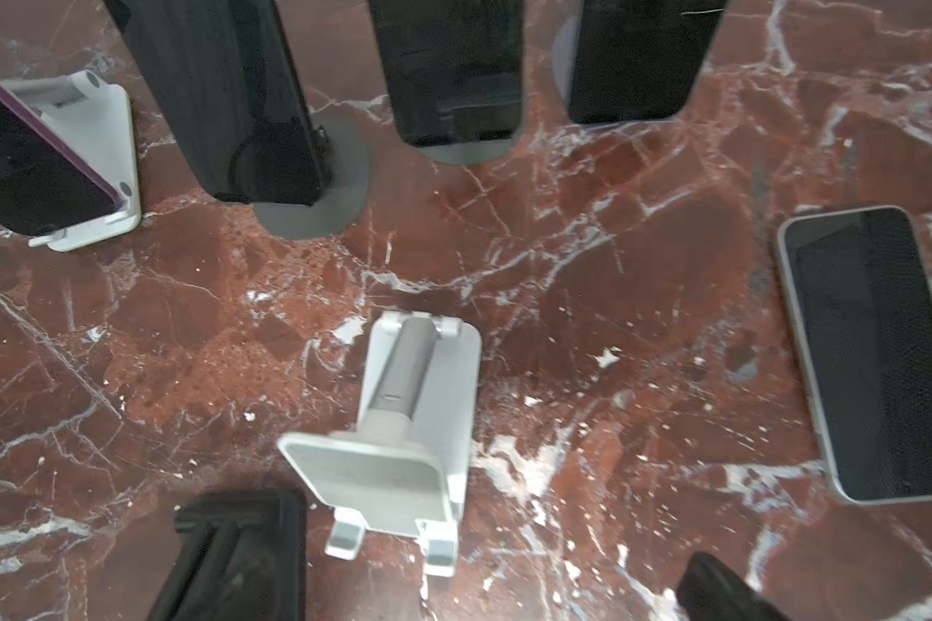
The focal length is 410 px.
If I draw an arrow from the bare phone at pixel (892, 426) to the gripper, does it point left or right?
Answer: Left.
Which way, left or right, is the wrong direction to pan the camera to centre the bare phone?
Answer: Left.
